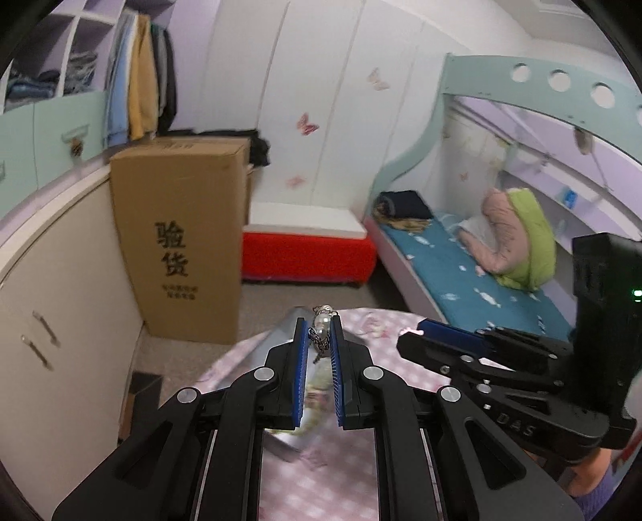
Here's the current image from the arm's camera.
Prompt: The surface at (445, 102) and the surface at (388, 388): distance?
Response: 176.2 centimeters

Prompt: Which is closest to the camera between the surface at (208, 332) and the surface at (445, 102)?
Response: The surface at (208, 332)

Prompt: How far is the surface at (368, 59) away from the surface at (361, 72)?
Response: 9.6 centimeters

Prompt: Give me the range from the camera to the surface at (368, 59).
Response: 101.5 centimeters

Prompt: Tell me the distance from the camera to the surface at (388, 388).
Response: 6.7 centimeters

